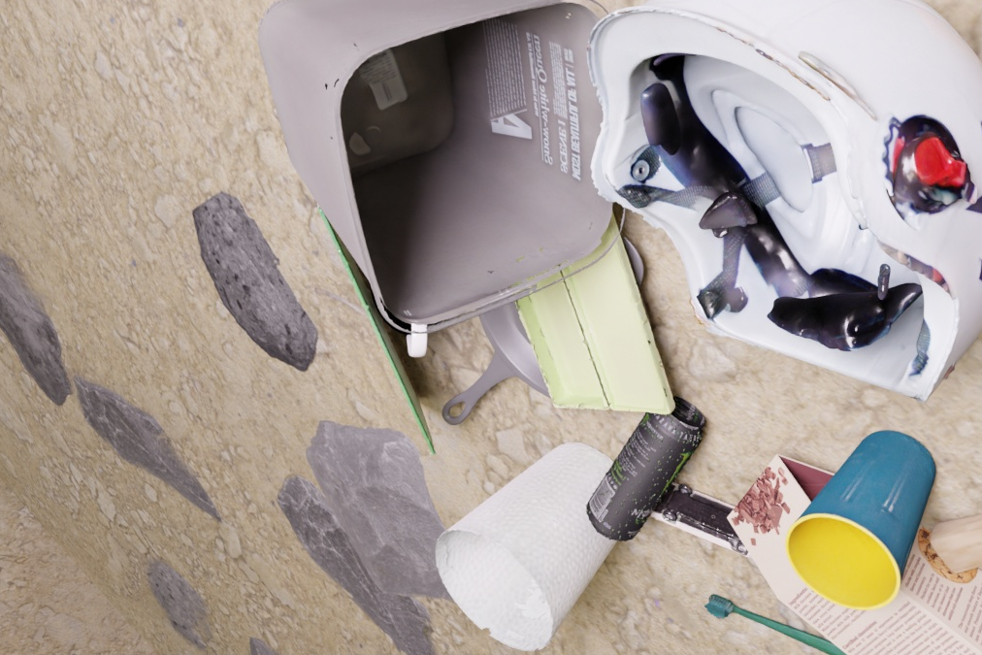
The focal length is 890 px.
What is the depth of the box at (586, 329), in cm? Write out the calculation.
Edge pixels: (611, 223), (669, 414)
Real size: about 16.6 cm
Size in pixels = sqrt((669 - 611)^2 + (414 - 223)^2) = 200 px
Depth = focal length * real size / size in pixels = 890 * 16.6 / 200 = 73.9 cm
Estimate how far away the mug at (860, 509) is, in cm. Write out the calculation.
Edge pixels: (887, 430), (831, 602)
Real size: about 12.8 cm
Size in pixels = sqrt((887 - 831)^2 + (602 - 430)^2) = 181 px
Depth = focal length * real size / size in pixels = 890 * 12.8 / 181 = 62.9 cm
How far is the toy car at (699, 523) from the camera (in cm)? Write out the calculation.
Edge pixels: (653, 511), (747, 552)
Real size: about 9.2 cm
Size in pixels = sqrt((747 - 653)^2 + (552 - 511)^2) = 103 px
Depth = focal length * real size / size in pixels = 890 * 9.2 / 103 = 79.5 cm
